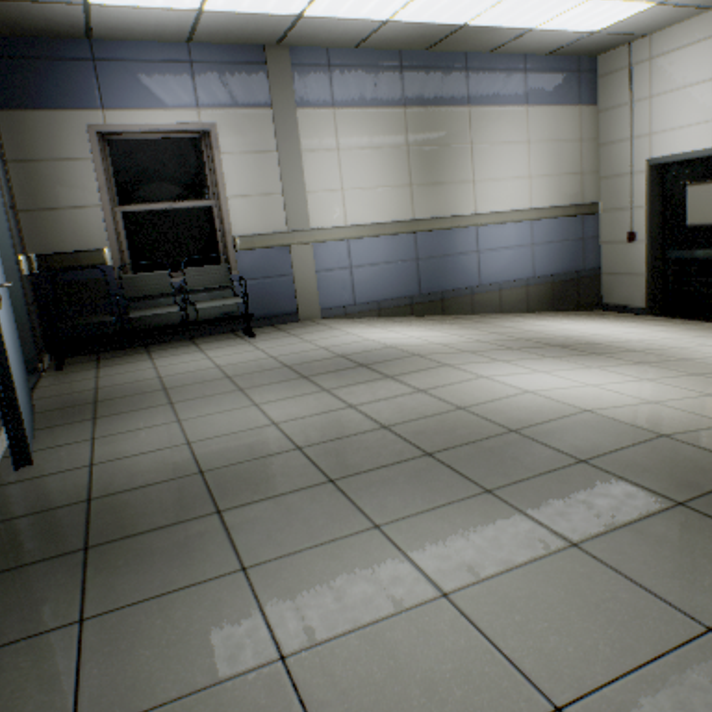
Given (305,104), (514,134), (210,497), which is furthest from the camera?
(514,134)

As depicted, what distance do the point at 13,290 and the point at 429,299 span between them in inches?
197

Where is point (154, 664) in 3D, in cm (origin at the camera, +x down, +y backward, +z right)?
(83, -164, -54)

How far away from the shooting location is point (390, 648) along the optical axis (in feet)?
5.18

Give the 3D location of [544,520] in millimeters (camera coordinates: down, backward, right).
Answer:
(594, -2121, 689)

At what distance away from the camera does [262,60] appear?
278 inches

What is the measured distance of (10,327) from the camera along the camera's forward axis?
12.3ft

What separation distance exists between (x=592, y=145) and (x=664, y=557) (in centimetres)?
868

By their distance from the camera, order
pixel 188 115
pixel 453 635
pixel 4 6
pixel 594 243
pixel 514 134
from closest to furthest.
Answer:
pixel 453 635
pixel 4 6
pixel 188 115
pixel 514 134
pixel 594 243

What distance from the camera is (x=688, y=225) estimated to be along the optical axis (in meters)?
2.37

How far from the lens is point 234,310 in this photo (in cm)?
727

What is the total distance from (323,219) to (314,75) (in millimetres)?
1735

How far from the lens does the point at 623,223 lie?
888 cm

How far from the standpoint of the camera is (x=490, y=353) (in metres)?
5.14

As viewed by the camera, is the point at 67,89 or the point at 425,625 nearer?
the point at 425,625

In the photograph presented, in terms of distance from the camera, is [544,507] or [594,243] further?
[594,243]

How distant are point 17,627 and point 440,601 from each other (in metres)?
1.30

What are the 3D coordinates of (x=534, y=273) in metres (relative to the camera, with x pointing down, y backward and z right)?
(-1.28, -9.01, 2.78)

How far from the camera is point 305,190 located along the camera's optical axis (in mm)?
7456

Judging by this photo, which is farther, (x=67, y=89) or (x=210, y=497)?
(x=67, y=89)

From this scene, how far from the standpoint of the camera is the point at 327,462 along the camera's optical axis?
114 inches

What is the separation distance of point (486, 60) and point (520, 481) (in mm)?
7432

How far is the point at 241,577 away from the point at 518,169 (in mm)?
7975
